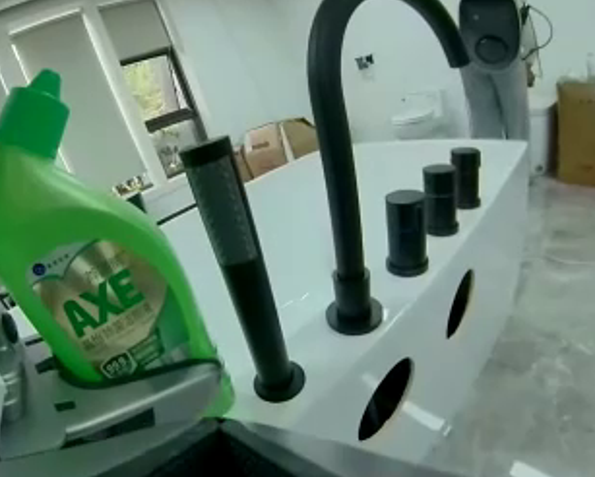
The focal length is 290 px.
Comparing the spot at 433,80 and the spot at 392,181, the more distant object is the spot at 433,80.
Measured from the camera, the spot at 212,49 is 3.0 m away.
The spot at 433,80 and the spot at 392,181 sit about 2.8 m from each other.
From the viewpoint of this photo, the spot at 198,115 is 3.2 m away.
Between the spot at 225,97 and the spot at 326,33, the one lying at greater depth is the spot at 225,97.
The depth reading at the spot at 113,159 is 2.6 m.
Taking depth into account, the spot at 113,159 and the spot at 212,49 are 1.7 m apart.
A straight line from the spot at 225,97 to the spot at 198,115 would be 0.4 m long.
